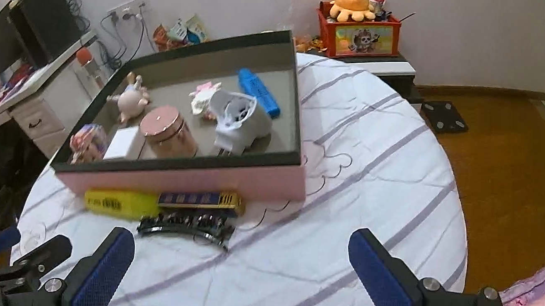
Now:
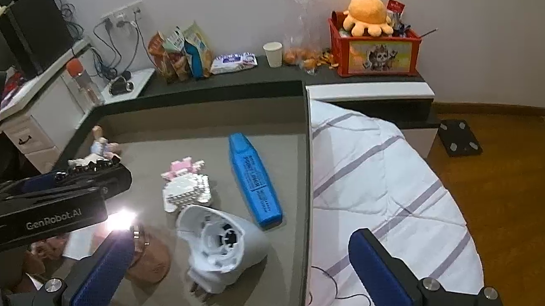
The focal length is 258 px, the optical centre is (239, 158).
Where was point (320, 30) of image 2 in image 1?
[310, 19]
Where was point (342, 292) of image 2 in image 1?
[329, 152]
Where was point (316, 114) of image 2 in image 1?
[301, 60]
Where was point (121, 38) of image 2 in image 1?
[127, 30]
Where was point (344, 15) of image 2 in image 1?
[331, 4]
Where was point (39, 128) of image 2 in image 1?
[50, 111]
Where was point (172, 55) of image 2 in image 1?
[175, 43]
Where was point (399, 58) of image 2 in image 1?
[381, 41]
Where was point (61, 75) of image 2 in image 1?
[71, 63]
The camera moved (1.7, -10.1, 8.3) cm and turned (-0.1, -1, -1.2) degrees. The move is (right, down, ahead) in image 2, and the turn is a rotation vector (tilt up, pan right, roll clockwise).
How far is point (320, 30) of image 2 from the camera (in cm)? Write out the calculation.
In image 1: (310, 19)
Lens distortion: too large to triangulate
Depth by eye: about 94.7 cm
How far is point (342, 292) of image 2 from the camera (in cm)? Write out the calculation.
In image 1: (329, 152)
Lens distortion: too large to triangulate
Depth by eye: about 15.8 cm
